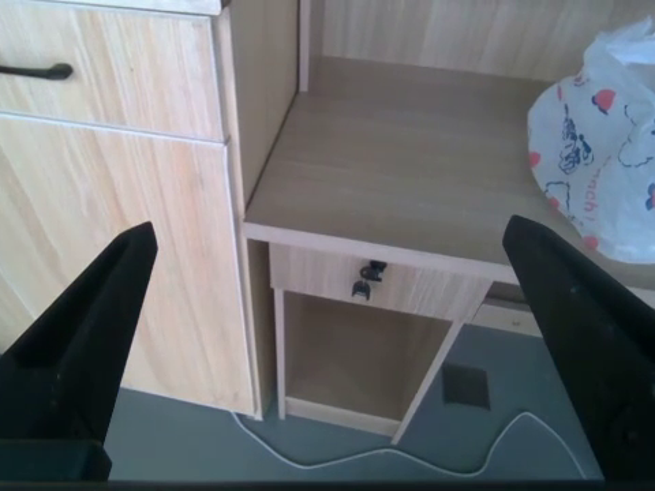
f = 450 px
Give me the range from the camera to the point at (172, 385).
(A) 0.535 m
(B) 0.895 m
B

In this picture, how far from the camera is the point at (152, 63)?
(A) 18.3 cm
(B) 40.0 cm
B

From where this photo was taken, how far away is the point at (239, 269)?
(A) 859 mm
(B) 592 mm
B

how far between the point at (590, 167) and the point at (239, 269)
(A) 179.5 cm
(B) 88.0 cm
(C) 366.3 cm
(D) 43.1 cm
D

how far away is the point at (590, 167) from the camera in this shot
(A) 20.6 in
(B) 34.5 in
A

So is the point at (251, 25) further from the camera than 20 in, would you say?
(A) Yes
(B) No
B

